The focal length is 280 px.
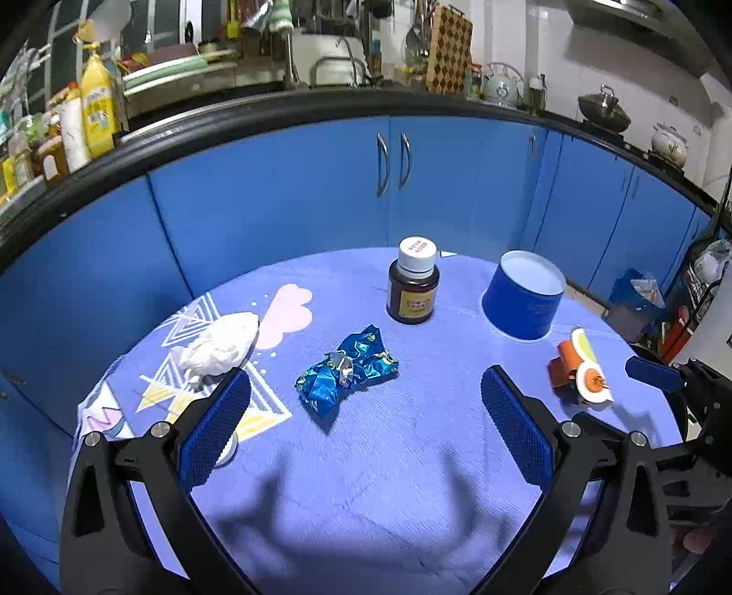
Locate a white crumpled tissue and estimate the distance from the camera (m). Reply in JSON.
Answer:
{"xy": [220, 348], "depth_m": 0.195}

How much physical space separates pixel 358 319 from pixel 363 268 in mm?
77

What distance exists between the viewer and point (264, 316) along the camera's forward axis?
0.843ft

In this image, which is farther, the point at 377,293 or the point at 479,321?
the point at 377,293

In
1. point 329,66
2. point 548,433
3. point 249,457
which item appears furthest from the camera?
point 329,66

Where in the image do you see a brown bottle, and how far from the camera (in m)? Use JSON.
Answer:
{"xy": [413, 284], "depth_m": 0.223}

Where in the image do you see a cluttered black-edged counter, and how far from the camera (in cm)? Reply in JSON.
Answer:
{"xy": [320, 96], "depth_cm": 32.5}

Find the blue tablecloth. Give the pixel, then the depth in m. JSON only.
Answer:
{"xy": [366, 458], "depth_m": 0.160}

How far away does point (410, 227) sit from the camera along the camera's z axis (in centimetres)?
58.7

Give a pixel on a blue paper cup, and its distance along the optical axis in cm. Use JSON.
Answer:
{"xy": [524, 298], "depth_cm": 21.3}

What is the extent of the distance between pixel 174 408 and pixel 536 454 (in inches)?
9.25

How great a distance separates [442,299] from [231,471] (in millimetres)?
239

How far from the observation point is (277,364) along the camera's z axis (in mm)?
217

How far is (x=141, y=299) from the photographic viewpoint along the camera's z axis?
0.906 feet

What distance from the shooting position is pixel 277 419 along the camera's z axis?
17.9cm

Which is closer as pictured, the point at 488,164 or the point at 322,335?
the point at 322,335

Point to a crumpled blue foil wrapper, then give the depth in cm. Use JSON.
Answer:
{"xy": [347, 372], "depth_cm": 18.4}

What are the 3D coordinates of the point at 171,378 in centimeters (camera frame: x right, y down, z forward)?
(-16.7, 7.2, 19.5)

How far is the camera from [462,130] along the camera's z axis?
1.755 feet

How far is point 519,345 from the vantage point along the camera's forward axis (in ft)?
0.748

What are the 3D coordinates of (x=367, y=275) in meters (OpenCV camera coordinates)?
(0.003, -0.021, 0.305)

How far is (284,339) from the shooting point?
236mm

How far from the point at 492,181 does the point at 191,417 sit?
2.946 ft
